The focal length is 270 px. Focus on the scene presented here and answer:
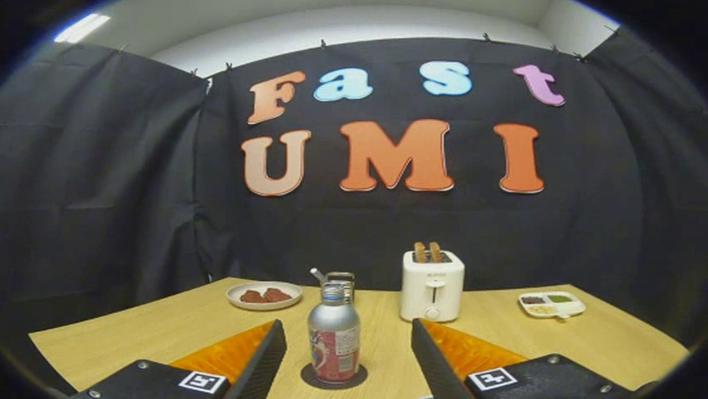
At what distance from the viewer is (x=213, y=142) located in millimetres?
1218

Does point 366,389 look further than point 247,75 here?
No

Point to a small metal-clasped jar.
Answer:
(340, 280)

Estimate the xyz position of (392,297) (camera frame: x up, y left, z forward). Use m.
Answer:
(-0.314, -0.111, 0.723)

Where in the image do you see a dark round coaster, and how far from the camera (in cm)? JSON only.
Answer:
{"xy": [335, 384], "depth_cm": 31.9}

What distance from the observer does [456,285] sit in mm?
507

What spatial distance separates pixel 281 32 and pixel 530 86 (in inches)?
51.30

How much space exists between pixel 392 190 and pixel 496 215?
1.220 ft

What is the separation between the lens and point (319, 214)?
104.3cm

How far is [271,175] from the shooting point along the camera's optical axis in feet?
3.680

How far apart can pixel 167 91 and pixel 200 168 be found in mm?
520

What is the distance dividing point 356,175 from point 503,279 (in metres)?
0.672

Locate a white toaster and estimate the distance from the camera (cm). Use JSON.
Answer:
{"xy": [432, 285], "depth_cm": 50.7}

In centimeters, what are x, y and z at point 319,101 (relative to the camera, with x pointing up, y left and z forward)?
(46.8, 13.7, 106.5)

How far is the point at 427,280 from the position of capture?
1.718 ft

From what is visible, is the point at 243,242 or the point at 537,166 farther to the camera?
the point at 243,242

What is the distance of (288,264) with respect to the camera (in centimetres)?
108.4

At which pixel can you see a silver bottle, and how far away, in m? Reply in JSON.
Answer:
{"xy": [334, 339], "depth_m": 0.314}

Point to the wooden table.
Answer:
(601,343)

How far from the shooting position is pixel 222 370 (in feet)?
0.251

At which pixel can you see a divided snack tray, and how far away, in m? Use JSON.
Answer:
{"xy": [551, 304], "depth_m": 0.519}

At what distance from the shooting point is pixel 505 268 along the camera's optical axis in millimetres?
798

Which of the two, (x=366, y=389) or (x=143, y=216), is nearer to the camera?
(x=366, y=389)
